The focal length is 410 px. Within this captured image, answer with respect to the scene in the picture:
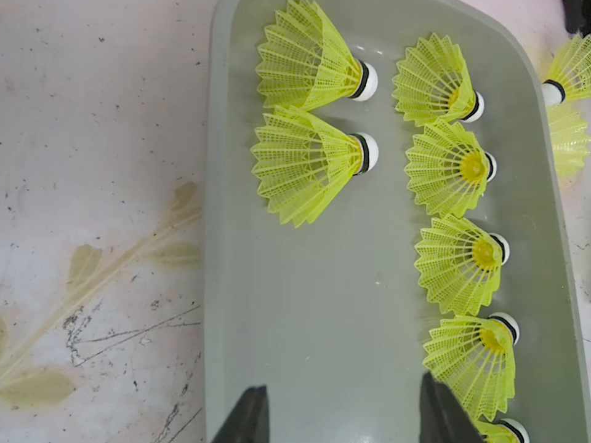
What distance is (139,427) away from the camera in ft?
0.739

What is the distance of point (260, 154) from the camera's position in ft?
0.826

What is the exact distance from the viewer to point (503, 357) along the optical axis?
0.933ft

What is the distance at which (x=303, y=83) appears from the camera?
0.233m

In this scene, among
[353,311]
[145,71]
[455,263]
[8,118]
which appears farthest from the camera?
[455,263]

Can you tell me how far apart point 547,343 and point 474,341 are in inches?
2.07

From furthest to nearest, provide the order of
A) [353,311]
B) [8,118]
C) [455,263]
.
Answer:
[455,263], [353,311], [8,118]

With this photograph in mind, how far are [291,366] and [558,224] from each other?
0.211 m

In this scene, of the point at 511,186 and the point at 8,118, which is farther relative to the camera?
the point at 511,186

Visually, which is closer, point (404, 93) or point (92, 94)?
point (92, 94)

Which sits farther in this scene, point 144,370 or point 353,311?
point 353,311

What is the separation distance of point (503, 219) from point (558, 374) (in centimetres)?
11.1

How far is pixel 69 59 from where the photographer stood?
0.224m

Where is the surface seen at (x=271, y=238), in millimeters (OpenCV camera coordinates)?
(-13, 8, 257)

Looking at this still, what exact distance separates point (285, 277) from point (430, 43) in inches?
7.46

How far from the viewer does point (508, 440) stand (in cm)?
27.9

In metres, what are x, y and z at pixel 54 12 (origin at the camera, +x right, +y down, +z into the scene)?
(-0.124, -0.103, 0.223)

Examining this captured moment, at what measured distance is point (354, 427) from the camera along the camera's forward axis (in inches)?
10.60

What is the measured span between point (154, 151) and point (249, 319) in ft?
0.336

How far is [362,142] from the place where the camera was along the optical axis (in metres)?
0.258

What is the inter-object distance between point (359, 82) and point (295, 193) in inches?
3.33

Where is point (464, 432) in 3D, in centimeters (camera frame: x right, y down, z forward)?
(3.2, 3.7, 7.8)

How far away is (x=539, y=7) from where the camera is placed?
1.343 ft
